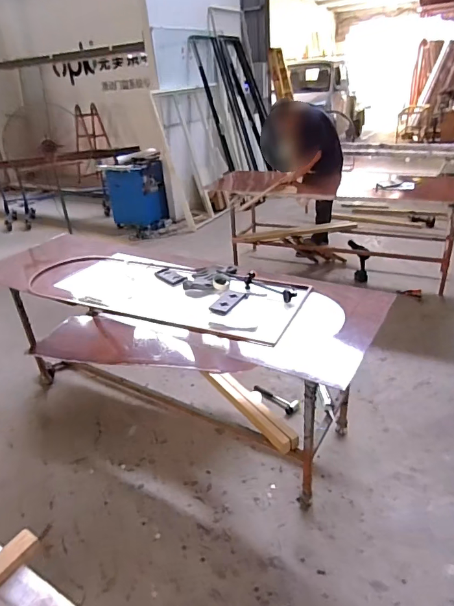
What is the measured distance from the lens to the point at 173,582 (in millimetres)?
1544

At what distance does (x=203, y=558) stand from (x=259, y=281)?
115.4cm

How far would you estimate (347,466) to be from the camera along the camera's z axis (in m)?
1.961

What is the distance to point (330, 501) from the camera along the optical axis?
180.4 centimetres

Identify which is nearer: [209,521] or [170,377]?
[209,521]

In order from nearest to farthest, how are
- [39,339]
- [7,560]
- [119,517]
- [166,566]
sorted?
[7,560]
[166,566]
[119,517]
[39,339]

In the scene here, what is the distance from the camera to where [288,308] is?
1785mm

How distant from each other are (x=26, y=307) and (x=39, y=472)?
0.984 meters

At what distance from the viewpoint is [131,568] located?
5.293 feet

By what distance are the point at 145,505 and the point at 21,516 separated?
22.34 inches

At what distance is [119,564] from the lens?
1645 millimetres

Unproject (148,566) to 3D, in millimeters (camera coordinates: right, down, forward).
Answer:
(-308, 1029, 1603)

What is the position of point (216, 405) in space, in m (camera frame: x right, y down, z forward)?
(-0.065, 0.620, 2.487)

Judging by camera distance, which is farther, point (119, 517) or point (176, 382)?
point (176, 382)

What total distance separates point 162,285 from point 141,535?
1.113 m

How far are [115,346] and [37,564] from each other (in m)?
1.407

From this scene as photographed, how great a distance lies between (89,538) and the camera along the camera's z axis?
1768 millimetres

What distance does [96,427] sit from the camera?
233.8 cm

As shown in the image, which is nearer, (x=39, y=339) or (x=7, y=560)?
(x=7, y=560)

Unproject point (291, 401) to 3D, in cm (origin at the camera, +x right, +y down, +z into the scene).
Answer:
(36.8, 56.4, 233.9)

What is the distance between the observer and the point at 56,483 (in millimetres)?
2005

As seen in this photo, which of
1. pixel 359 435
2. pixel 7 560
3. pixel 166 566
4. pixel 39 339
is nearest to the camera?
pixel 7 560

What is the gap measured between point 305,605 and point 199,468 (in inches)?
29.30
